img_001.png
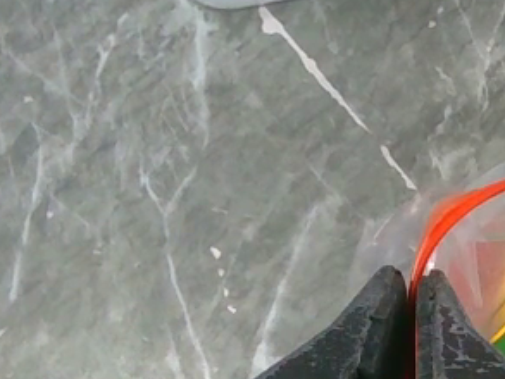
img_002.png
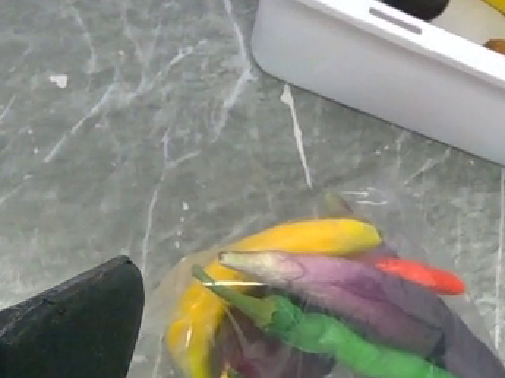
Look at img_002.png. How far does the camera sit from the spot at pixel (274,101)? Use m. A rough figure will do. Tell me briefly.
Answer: 0.54 meters from the camera.
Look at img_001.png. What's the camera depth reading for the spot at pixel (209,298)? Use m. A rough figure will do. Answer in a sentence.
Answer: I'd estimate 0.38 meters.
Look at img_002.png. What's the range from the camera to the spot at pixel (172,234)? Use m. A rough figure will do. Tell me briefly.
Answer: 0.47 meters from the camera.
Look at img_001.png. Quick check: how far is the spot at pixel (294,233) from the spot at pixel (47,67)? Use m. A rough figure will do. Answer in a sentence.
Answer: The distance is about 0.17 meters.
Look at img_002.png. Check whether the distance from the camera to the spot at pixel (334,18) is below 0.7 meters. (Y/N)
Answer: Y.
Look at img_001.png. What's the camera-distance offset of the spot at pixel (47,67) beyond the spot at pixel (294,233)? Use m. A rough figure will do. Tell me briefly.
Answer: Estimated 0.06 meters.
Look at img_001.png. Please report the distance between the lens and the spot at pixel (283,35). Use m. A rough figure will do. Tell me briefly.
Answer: Estimated at 0.43 meters.
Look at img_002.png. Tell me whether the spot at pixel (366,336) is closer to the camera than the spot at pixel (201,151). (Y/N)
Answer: Y.
